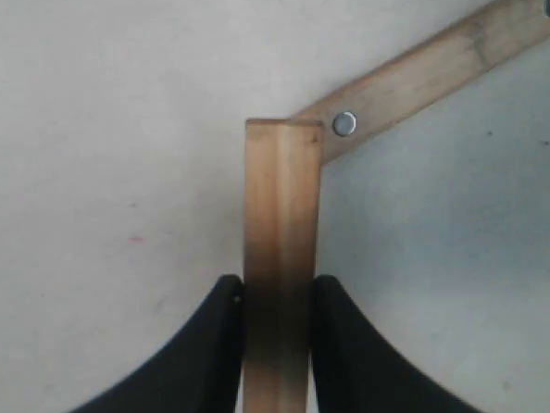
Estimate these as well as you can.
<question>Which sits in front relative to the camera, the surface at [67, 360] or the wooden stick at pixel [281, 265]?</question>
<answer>The wooden stick at pixel [281, 265] is nearer the lens.</answer>
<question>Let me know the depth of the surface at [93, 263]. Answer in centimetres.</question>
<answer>It's roughly 15.0 centimetres from the lens.</answer>
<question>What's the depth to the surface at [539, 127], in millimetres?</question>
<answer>It's 162 millimetres away.</answer>
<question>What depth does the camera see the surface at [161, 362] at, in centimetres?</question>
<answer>The surface at [161, 362] sits about 7.6 centimetres away.</answer>
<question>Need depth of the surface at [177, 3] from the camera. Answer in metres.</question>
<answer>The depth is 0.129 metres.</answer>
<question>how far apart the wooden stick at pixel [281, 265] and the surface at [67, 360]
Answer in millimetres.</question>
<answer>Just about 99 millimetres.</answer>
